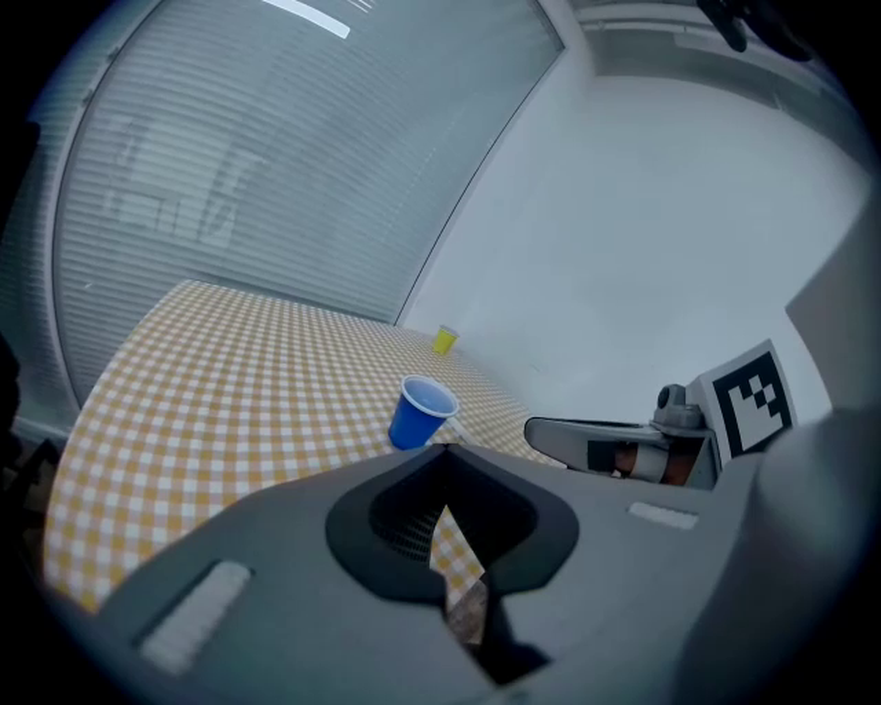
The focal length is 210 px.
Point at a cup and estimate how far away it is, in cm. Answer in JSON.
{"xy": [416, 415], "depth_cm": 21.1}
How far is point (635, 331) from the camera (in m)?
0.430
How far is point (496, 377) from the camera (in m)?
0.743
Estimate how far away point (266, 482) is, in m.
0.119
